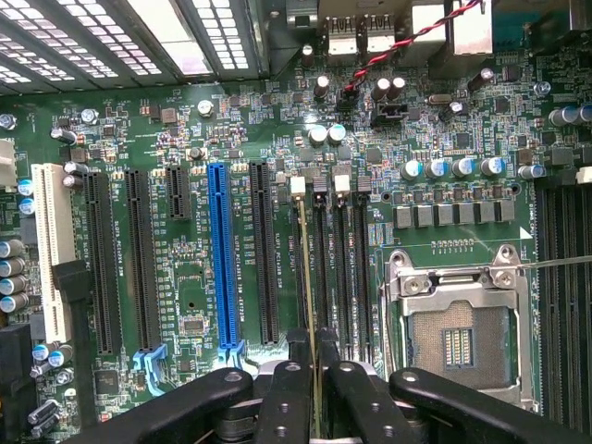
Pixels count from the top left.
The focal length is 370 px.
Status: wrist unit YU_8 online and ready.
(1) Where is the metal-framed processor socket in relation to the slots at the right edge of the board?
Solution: The socket is just to the left of the long black slots at the right edge.
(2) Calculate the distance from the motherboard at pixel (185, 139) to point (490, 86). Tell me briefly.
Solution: I'd say 159 mm.
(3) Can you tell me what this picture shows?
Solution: A black gripper reaches over a green computer motherboard with expansion slots, memory slots and a metal-framed processor socket.
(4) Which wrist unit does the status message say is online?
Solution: The wrist unit that is online is YU_8.
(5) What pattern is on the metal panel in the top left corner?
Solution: Rows of small openings, like a grille
